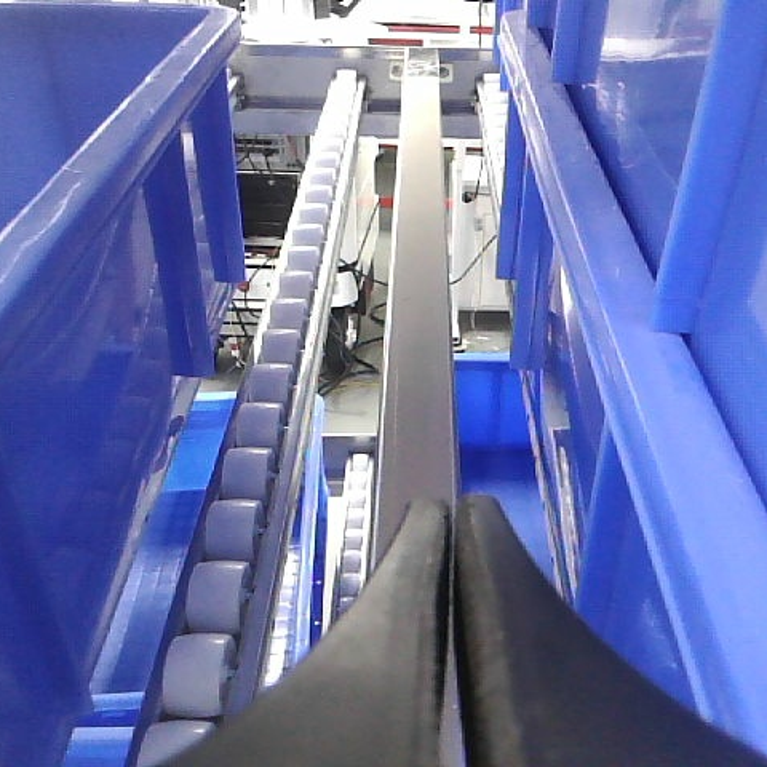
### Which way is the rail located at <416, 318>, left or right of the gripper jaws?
left

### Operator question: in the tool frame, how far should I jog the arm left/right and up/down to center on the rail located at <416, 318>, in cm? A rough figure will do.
left by 2 cm, then down by 9 cm

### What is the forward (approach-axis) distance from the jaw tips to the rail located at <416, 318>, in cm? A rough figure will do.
38 cm

